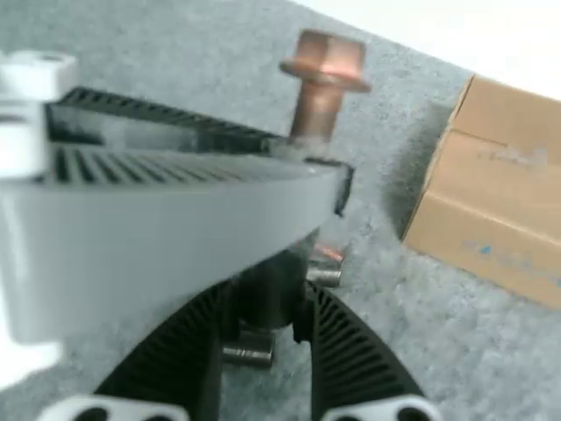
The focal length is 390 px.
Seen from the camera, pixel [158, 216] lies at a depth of 57 millimetres.
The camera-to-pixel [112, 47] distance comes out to 499 millimetres.
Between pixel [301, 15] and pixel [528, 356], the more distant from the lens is pixel [301, 15].
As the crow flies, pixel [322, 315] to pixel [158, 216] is 64 millimetres.
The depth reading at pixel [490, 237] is 241 millimetres.
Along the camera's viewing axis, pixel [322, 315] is 108 millimetres out.
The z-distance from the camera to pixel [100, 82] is 435 millimetres.
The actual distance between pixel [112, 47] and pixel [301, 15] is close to 249 millimetres.
